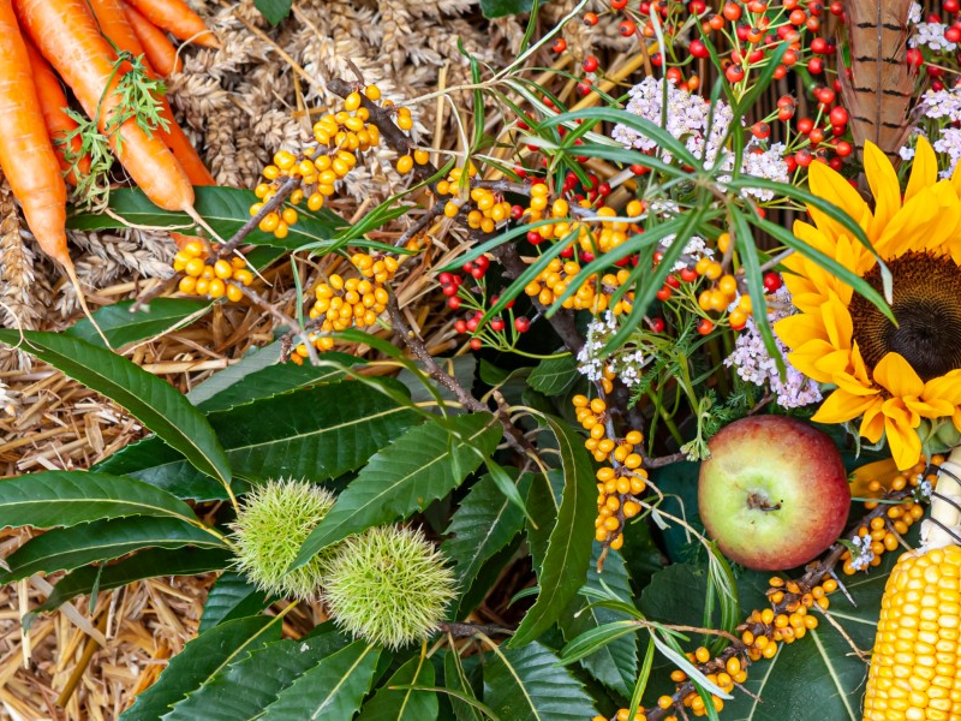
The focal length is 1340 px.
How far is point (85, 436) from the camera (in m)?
0.674
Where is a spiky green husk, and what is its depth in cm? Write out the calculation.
Pixel: (388, 587)
Edge pixels: (323, 577), (455, 594)
Span in the image = √((455 - 323)² + (594 - 577)²) = 133 px
True span ≈ 5.8 cm
Depth = focal length × true span / span in the image = 1340 × 5.8 / 133 = 58.4 cm
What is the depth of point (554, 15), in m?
0.703
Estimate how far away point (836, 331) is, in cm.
54.2
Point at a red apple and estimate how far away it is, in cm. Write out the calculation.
Pixel: (774, 493)
Edge pixels: (745, 418), (801, 564)
Span in the image = √((801 - 745)² + (564 - 418)²) = 156 px
True span ≈ 6.8 cm
Depth = focal length × true span / span in the image = 1340 × 6.8 / 156 = 58.4 cm
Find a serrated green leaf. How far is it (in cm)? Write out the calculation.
Pixel: (280, 439)
Edge pixels: (97, 468), (415, 412)
Span in the image = √((415 - 97)² + (468 - 412)²) = 323 px
True span ≈ 15.0 cm
Depth = focal length × true span / span in the image = 1340 × 15.0 / 323 = 62.2 cm
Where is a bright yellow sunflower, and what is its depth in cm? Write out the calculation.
Pixel: (935, 302)
Edge pixels: (908, 466), (932, 149)
Span in the image = √((932 - 908)² + (466 - 149)²) = 318 px
True span ≈ 13.2 cm
Depth = focal length × true span / span in the image = 1340 × 13.2 / 318 = 55.6 cm
